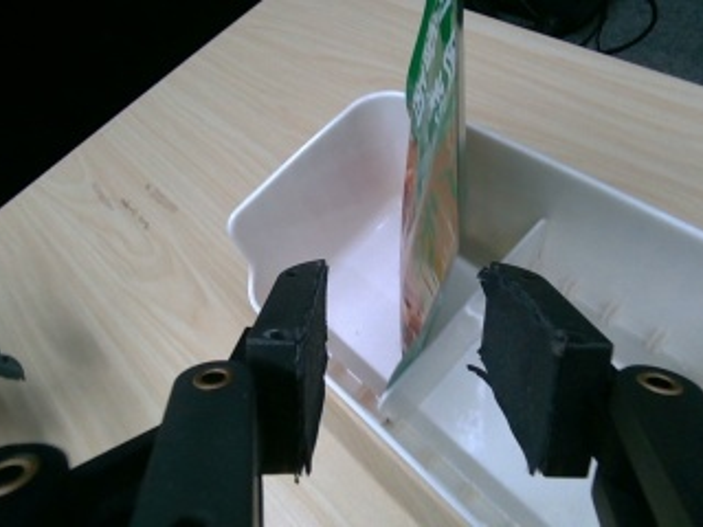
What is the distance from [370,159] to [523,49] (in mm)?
187

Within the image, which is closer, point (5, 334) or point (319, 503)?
point (319, 503)

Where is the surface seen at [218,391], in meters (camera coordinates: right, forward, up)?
(-0.018, 0.065, -0.017)

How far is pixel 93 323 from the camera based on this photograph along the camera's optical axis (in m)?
0.36

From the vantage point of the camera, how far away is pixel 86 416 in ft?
1.06

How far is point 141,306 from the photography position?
1.166 ft

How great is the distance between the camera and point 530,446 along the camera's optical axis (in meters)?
0.08

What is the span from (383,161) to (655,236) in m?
0.17

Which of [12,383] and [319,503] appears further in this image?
[12,383]

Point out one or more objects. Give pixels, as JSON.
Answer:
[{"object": "pouch", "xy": [433, 187]}]

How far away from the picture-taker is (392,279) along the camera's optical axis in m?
0.31

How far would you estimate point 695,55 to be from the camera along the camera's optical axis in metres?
1.16

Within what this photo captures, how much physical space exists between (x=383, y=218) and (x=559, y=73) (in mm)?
182

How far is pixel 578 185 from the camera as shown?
0.21 meters

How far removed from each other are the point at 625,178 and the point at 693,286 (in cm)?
12.5

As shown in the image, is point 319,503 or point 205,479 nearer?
point 205,479

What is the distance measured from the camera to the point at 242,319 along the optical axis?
1.077 ft

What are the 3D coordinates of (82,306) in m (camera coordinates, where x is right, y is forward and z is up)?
(-0.207, 0.370, -0.033)
